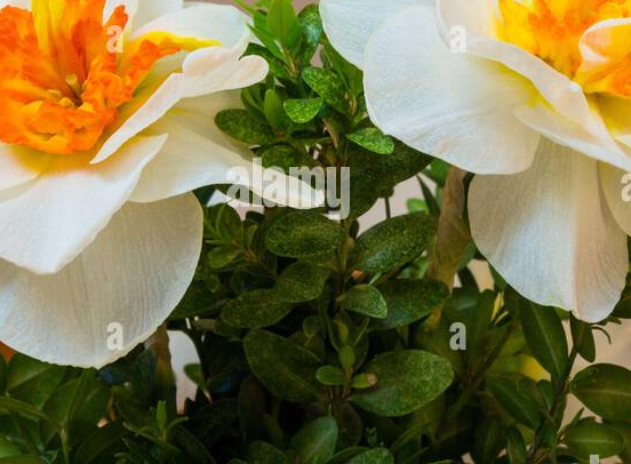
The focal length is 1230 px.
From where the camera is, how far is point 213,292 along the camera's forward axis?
1.25 feet

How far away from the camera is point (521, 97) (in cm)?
32

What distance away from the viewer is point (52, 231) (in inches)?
11.7

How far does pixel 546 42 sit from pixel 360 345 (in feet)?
0.35

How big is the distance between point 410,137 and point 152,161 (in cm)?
7

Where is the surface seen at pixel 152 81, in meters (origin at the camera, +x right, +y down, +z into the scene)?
(-0.05, -0.04, 0.34)

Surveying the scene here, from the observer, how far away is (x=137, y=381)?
386 mm

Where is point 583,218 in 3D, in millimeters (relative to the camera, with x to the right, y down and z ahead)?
(70, -3, 325)

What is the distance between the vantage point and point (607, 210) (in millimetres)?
337

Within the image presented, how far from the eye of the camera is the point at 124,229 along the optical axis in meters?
0.33

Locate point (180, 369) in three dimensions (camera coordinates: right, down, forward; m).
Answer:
(-0.06, 0.06, 0.53)

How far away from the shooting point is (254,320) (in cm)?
37

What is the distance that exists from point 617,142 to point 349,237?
0.09m

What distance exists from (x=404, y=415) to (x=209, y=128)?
0.36 ft

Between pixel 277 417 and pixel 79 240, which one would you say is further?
pixel 277 417

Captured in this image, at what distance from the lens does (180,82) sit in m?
0.31

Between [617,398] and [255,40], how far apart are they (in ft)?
0.54

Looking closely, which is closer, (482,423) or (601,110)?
(601,110)

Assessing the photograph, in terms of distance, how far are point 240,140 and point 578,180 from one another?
3.7 inches

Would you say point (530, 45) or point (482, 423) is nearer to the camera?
point (530, 45)

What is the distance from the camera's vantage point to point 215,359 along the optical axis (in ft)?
1.35
